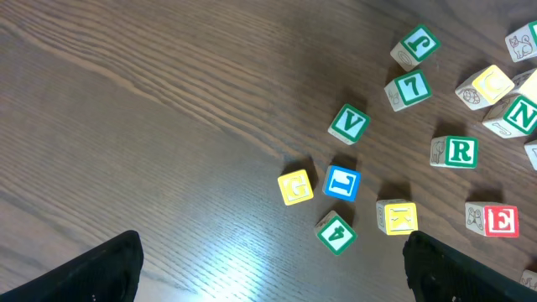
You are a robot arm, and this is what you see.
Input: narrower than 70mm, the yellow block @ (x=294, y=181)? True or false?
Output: true
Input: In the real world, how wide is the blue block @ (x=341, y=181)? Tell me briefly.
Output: Approximately 32mm.
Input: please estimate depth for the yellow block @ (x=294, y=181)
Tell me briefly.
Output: About 276mm.
